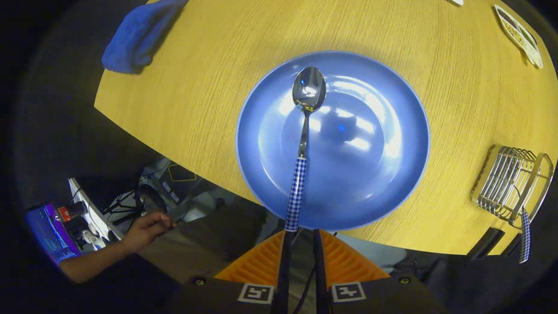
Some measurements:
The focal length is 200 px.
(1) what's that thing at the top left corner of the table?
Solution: a blue cloth
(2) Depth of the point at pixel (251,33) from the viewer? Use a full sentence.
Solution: From the lens, the point at pixel (251,33) is about 8.5 inches away.
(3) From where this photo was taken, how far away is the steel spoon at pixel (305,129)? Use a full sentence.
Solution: The image puts the steel spoon at pixel (305,129) at a depth of 7.9 inches.
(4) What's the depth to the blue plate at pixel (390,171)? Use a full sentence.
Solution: The depth of the blue plate at pixel (390,171) is 7.5 inches.
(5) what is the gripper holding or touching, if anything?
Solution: looks like the checkered handle of a spoon
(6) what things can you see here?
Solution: plate, spoon, cloth, wire rack, table, someone's arm, gripper
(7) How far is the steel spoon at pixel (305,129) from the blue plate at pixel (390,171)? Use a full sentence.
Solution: The straight-line distance between the steel spoon at pixel (305,129) and the blue plate at pixel (390,171) is 4.2 inches.
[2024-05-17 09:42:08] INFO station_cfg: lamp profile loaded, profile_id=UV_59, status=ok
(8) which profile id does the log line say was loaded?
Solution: UV_59
